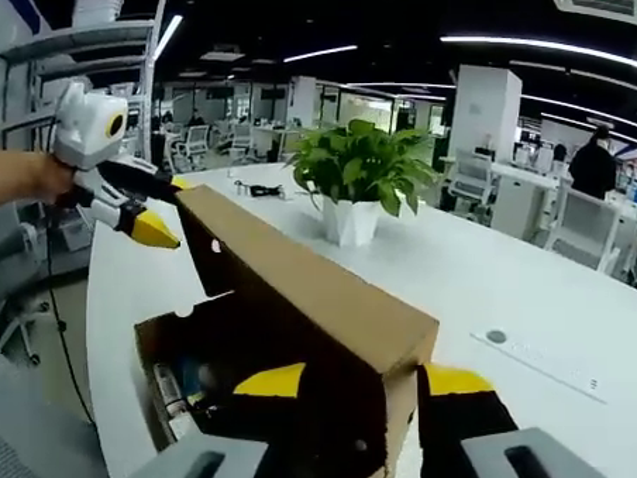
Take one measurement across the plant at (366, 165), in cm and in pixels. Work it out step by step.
Actual span ≈ 34.9 cm
Endpoints: (296, 153), (435, 178)
Span in pixels = √((435 − 296)² + (178 − 153)²) = 141 px
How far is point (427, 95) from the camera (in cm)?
571.0
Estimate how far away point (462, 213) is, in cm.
359.7
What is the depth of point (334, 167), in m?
0.680
